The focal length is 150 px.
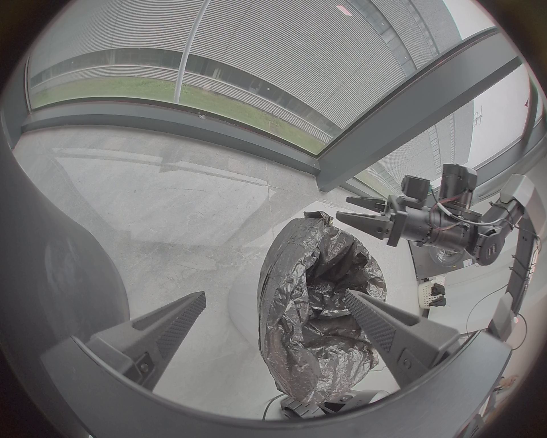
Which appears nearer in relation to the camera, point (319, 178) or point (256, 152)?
point (256, 152)

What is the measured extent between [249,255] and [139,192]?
0.317m

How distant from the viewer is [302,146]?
60.5 cm

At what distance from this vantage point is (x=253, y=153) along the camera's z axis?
0.505 metres

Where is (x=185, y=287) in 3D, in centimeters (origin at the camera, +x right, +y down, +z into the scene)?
(-18.6, 14.2, 26.7)

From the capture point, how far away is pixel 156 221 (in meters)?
0.280

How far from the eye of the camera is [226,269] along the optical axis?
0.329m

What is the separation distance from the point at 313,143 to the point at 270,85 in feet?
1.017

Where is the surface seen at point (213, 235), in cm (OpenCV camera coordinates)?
(-14.5, 3.9, 34.1)

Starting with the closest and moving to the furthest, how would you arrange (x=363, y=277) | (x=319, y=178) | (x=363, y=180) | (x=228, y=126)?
(x=363, y=277), (x=228, y=126), (x=319, y=178), (x=363, y=180)

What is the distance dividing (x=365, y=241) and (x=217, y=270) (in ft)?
2.491

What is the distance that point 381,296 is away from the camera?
0.192 meters

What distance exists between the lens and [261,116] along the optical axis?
45.4 cm

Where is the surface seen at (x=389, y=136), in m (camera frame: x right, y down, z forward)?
(0.389, -0.279, 0.372)

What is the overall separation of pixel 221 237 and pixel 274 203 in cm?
21.0

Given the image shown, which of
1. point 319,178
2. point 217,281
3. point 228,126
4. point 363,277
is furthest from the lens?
point 319,178

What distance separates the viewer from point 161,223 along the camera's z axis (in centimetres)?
28.4

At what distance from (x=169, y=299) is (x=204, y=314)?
82 millimetres

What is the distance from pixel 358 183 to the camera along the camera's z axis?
84.7 centimetres

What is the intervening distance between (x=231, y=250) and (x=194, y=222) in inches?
4.42

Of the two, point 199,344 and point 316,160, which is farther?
point 316,160

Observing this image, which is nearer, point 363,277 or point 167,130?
point 363,277

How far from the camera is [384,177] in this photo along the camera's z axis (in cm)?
91.7
